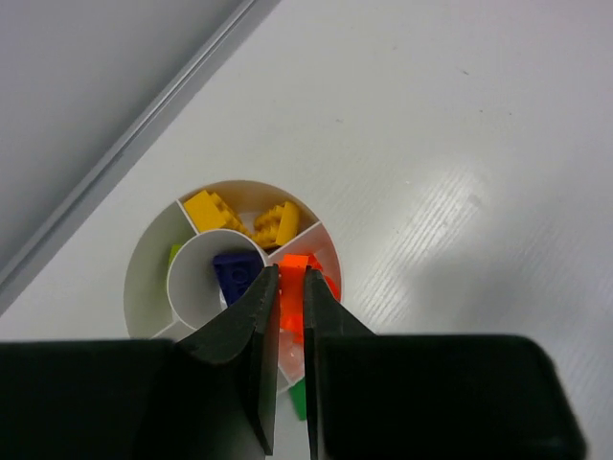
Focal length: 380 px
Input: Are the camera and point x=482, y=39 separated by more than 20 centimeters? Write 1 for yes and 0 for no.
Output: 1
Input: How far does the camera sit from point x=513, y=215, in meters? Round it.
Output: 0.33 meters.
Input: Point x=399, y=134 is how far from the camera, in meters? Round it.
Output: 0.36 meters.
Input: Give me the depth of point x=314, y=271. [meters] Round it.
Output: 0.14 meters.
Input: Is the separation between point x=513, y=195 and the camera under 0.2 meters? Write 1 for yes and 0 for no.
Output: 0
